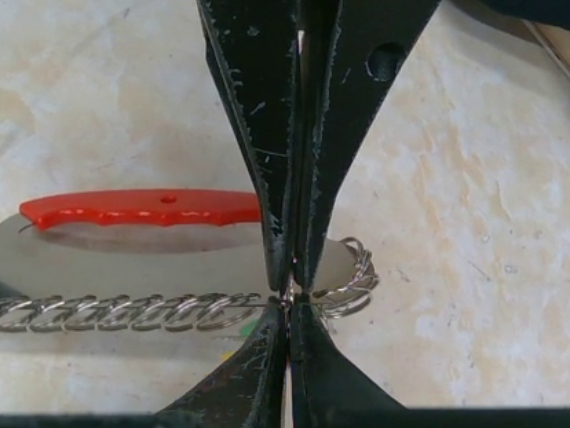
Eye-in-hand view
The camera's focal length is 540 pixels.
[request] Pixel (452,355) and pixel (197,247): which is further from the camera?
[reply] pixel (452,355)
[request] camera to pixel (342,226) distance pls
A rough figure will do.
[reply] 284 millimeters
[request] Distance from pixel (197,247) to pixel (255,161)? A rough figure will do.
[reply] 109 millimeters
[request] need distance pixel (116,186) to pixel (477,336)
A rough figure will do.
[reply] 210 millimeters
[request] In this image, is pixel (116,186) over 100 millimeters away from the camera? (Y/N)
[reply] Y
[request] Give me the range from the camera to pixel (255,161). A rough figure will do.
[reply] 127 millimeters
